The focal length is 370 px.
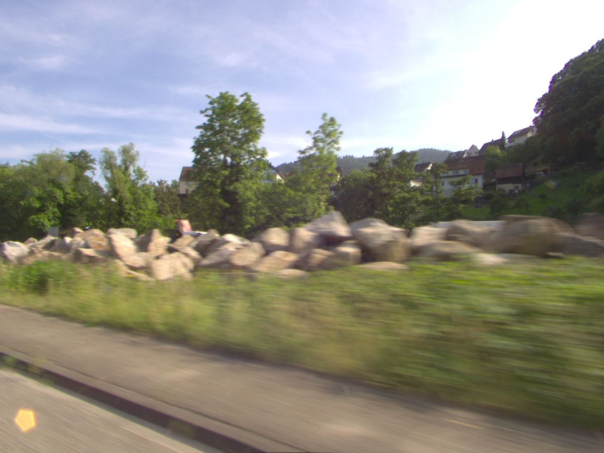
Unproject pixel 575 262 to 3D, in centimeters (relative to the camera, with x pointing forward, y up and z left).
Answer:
(579, -53, -420)

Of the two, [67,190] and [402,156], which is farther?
[402,156]

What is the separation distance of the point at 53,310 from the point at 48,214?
32403mm

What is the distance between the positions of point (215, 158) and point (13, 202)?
70.3 feet

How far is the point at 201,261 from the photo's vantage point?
434 inches

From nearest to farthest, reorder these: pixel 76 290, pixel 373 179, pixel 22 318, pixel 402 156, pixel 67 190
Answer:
pixel 22 318 → pixel 76 290 → pixel 67 190 → pixel 402 156 → pixel 373 179

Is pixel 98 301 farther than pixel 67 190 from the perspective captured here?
No

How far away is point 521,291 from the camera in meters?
4.26

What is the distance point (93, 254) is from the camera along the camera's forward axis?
1173cm

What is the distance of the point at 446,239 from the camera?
8014 millimetres

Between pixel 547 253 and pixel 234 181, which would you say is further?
pixel 234 181

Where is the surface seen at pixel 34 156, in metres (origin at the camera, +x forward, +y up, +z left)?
(33.11, 6.10, 24.20)

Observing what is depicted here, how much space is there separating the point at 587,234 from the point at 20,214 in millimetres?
48002

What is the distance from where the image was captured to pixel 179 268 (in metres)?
9.75

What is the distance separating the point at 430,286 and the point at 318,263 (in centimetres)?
355

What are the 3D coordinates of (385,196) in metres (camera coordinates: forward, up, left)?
(65.77, 5.05, -14.80)

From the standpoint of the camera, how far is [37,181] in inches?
1492

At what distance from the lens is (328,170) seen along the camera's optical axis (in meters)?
28.9

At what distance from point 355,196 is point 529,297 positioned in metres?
68.5

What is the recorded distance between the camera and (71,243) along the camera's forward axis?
14080 millimetres

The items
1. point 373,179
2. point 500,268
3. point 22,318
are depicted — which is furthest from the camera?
point 373,179

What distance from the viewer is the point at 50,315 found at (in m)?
6.38

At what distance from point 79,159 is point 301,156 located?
1110 inches
